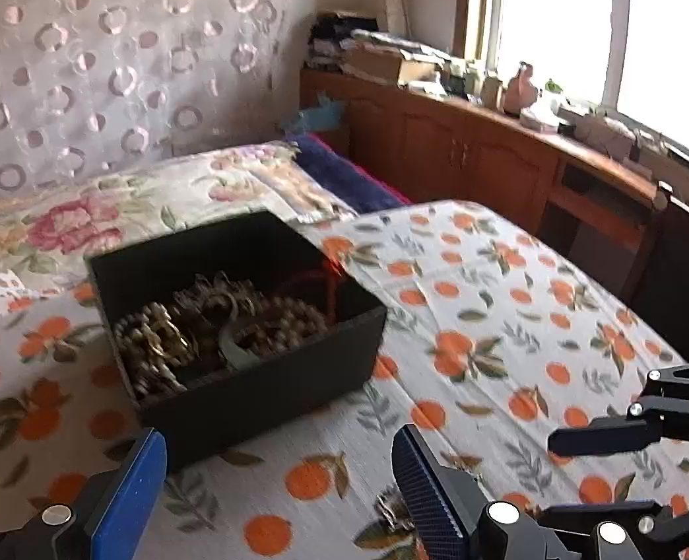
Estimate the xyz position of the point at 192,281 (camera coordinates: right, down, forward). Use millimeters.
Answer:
(-102, 0, 262)

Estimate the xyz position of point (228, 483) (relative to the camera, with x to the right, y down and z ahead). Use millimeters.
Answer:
(-53, 96, 169)

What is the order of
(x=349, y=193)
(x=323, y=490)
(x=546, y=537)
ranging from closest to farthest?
(x=546, y=537) < (x=323, y=490) < (x=349, y=193)

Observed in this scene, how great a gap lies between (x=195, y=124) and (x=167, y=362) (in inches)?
79.23

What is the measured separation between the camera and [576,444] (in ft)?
0.520

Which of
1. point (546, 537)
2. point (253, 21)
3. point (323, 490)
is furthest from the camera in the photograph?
point (253, 21)

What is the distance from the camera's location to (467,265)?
1.192 feet

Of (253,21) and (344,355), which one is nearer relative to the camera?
(344,355)

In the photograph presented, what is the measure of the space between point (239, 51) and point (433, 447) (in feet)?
7.033

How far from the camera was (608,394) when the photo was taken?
24.9cm

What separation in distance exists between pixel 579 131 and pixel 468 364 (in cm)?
157.8

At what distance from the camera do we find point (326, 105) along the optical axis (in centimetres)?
185.2

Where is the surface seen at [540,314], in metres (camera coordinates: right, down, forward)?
(0.168, 0.024, 0.317)

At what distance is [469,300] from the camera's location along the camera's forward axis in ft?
1.039

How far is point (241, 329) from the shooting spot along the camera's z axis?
0.233 metres

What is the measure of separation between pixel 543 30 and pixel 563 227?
952 millimetres

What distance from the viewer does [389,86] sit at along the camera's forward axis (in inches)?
65.57

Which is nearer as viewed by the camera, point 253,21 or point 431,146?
point 431,146

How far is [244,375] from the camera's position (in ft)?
0.525

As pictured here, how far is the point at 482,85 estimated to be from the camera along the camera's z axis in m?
1.637

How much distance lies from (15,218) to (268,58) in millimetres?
1560

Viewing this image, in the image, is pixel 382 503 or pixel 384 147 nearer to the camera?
pixel 382 503

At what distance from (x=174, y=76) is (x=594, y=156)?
1.862m
